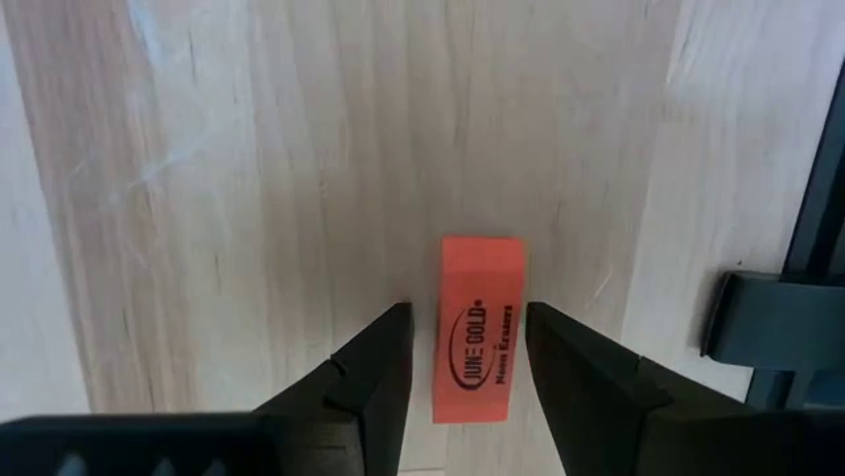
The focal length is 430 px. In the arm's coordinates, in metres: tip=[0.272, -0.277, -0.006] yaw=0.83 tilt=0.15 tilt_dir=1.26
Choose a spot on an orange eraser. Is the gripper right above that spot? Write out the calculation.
Orange eraser: pixel (478, 328)
Spot straight below the gripper: (465, 317)
Gap right in the image ≈ 0.004 m
Gap up in the image ≈ -0.003 m
Image right, in the arm's axes = (cos(yaw), sin(yaw)) = (cos(0.83), sin(0.83)) = (0.675, 0.738)
Image up, in the arm's axes = (-sin(yaw), cos(yaw)) = (-0.738, 0.675)
Move = gap right × image right + gap up × image up = 0.004 × (0.675, 0.738) + (-0.003) × (-0.738, 0.675) = (0.005, 0.001) m
New position = tip + move = (0.272, -0.277) + (0.005, 0.001) = (0.277, -0.276) m
Length of the move = √(0.005² + 0.001²) = 0.005 m
Lined up (within 0.02 m)? 0.005 < 0.02, so yes
